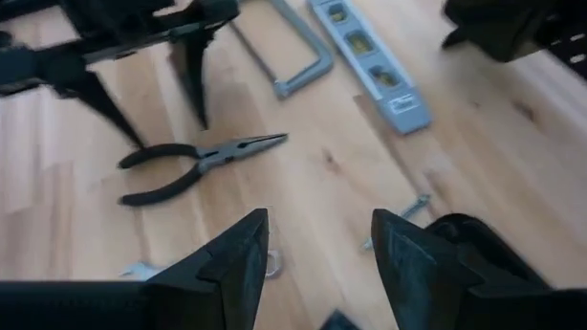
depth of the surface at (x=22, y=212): 28.1 cm
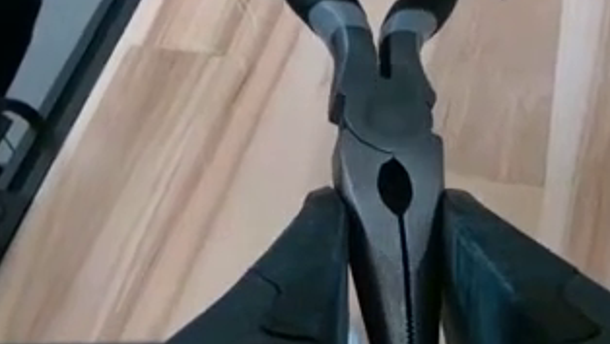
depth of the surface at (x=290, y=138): 23.8 cm
